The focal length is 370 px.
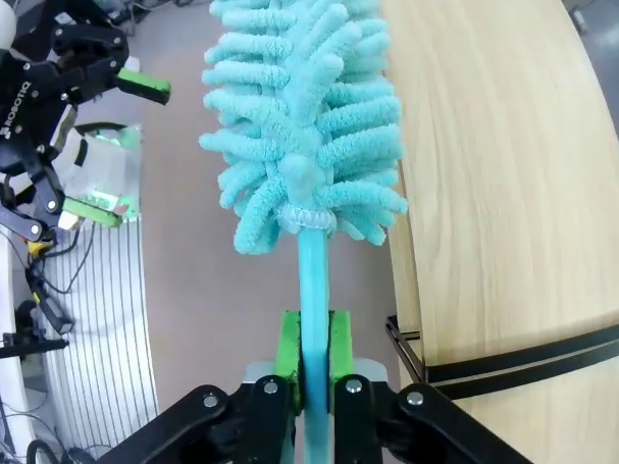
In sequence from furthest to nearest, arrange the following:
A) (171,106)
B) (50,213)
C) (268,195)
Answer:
(171,106) → (50,213) → (268,195)

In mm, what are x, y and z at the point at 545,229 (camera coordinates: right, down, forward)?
(168, -2, 227)

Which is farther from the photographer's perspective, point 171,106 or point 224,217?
point 171,106

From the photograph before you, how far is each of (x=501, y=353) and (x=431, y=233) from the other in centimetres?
9.8

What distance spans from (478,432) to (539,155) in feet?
0.76

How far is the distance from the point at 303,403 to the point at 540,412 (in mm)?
202

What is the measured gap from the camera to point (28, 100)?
7.12 inches

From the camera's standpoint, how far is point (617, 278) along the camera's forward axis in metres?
0.21

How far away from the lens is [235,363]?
1.933ft

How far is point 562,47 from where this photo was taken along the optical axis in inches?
9.52

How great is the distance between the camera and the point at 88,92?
0.21 m

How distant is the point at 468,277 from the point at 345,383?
16.3 centimetres

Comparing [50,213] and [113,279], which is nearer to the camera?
[50,213]

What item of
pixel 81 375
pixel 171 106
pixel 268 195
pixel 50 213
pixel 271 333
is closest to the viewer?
pixel 268 195

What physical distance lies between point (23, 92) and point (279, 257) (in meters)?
0.47

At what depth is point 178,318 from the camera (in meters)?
0.62

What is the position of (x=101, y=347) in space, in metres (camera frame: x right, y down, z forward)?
(-0.521, 0.286, 0.791)

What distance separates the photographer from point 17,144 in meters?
0.18

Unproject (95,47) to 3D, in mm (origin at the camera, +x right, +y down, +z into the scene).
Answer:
(-150, -130, 205)

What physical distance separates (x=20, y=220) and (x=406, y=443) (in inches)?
9.56

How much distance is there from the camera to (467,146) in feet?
0.80

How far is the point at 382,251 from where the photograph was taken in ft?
1.89
